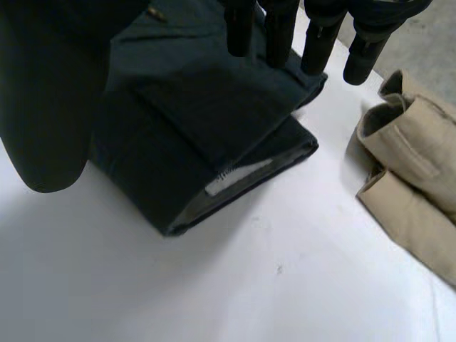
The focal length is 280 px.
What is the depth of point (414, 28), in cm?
54.4
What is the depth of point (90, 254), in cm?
12.2
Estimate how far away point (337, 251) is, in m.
0.203
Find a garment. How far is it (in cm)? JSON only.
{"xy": [414, 224], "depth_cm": 23.5}
